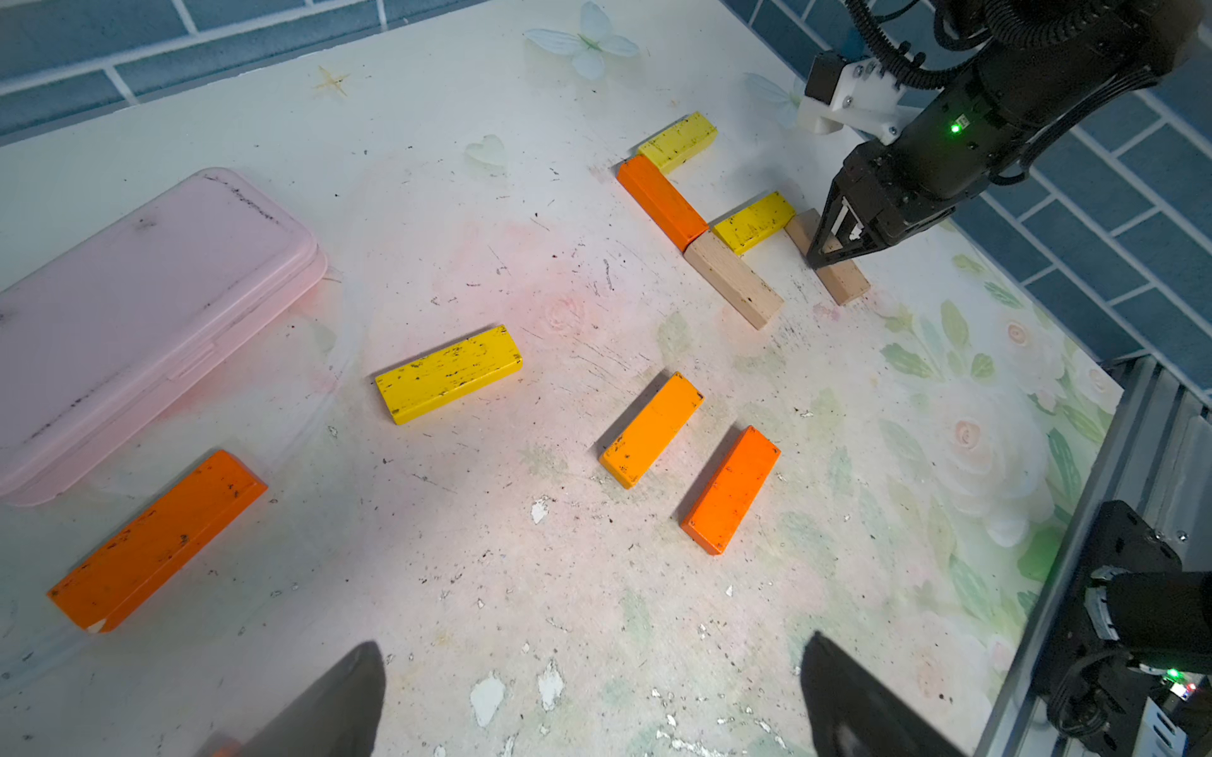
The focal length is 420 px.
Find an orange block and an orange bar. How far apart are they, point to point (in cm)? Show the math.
Orange block: at (128, 569), depth ≈ 20.8 cm
Orange bar: at (641, 177), depth ≈ 36.1 cm
Gap in the image plane ≈ 37.1 cm
Depth gap = 36.1 − 20.8 = 15.3 cm
Total distance = √(gap in the image plane² + depth gap²) = √(37.1² + 15.3²) = 40.1 cm
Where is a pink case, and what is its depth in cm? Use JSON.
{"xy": [136, 311], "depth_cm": 23.1}
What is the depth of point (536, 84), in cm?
39.2
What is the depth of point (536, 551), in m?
0.26
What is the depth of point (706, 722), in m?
0.25
